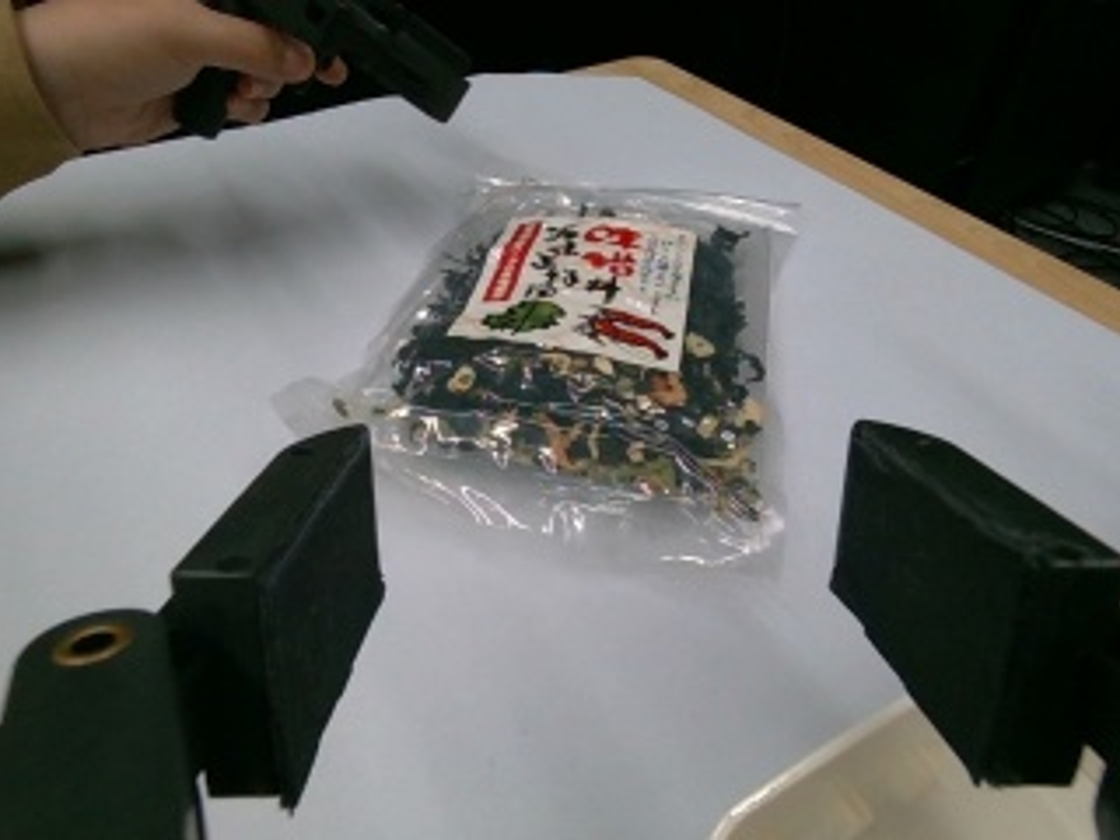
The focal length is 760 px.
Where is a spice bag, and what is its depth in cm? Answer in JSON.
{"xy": [558, 393], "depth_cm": 30.1}
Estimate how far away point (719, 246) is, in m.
0.395
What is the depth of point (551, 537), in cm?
27.9
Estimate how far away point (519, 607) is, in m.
0.261
